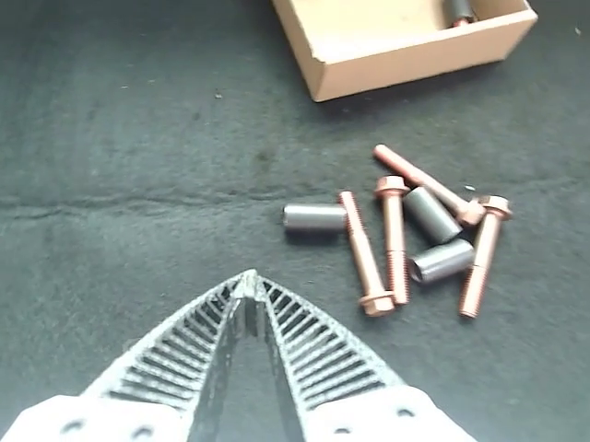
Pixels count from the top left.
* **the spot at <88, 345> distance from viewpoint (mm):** 215
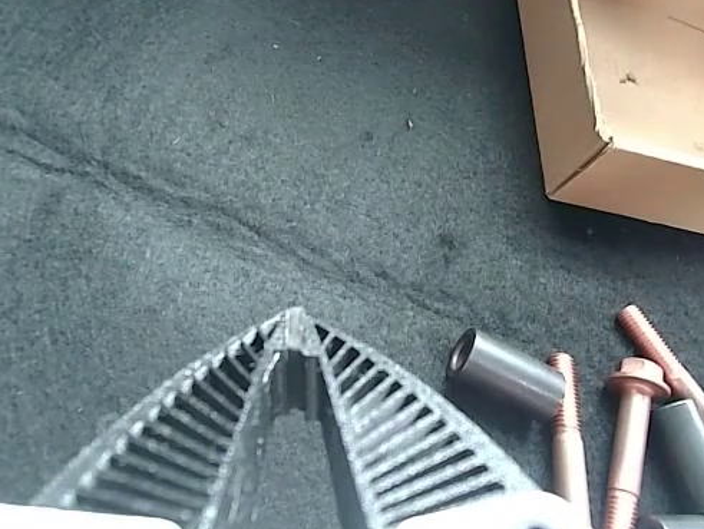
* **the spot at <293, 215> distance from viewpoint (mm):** 215
